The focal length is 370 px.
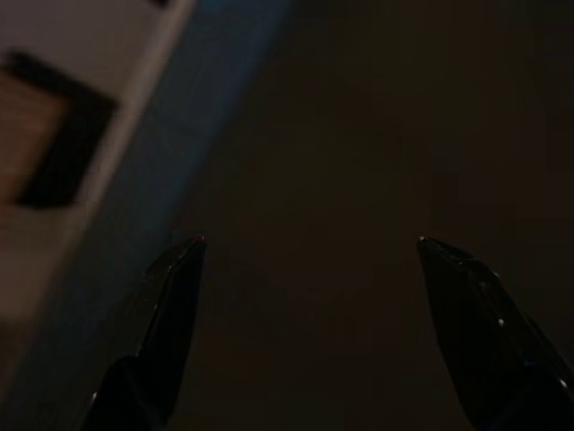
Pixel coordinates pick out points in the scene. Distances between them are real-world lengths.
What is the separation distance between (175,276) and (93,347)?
23 mm

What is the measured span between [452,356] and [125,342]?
7.4 centimetres

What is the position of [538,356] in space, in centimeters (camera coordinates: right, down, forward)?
(4.5, 2.6, 6.6)

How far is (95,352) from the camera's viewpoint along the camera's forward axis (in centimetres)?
6.5

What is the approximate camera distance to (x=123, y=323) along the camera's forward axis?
7.0 cm

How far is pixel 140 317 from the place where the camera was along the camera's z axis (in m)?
0.07

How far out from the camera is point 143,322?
0.231 ft

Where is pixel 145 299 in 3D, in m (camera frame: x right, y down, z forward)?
(-0.030, 0.017, 0.075)

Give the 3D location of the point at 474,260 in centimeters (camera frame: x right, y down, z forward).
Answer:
(4.4, 1.1, 8.6)

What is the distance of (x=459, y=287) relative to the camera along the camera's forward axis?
0.08 m

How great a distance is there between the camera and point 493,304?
7.6cm

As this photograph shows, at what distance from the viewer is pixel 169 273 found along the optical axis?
0.272 ft

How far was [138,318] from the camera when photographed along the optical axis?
0.234 ft

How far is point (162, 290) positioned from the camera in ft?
0.26
